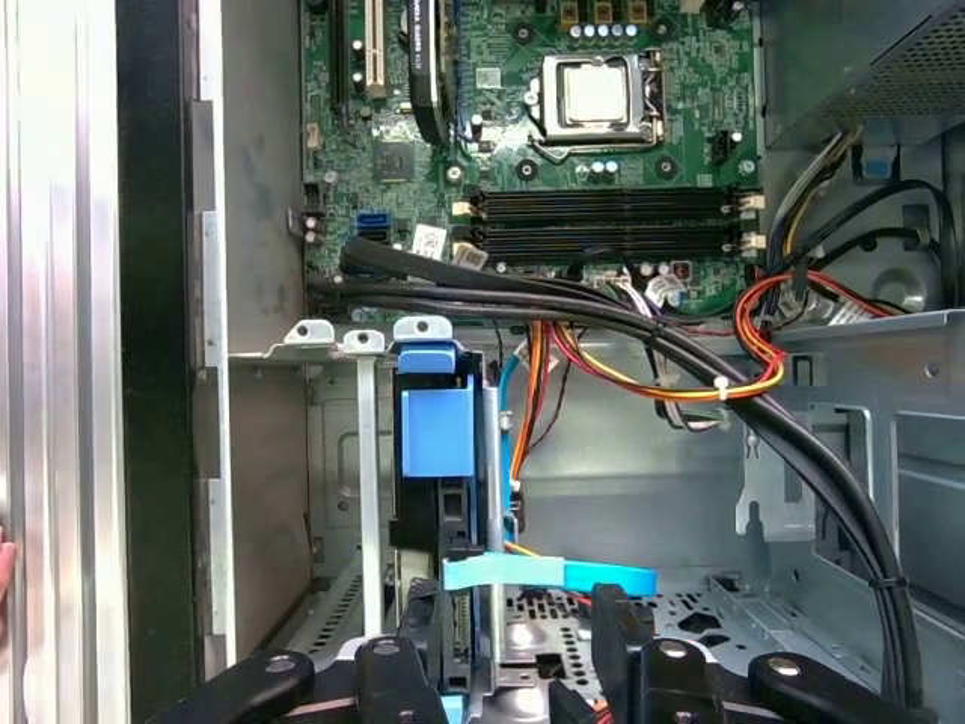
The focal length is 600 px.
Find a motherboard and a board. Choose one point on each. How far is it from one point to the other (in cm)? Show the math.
Motherboard: pixel (510, 136), depth ≈ 32.2 cm
Board: pixel (370, 162), depth ≈ 32.1 cm
Gap in the image plane ≈ 7.7 cm
Depth gap = 32.2 - 32.1 = 0.1 cm
Distance = √(gap in the image plane² + depth gap²) = √(7.7² + 0.1²) = 7.7 cm
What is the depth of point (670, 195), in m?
0.315
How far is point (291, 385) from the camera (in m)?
0.305
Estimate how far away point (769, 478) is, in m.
0.276
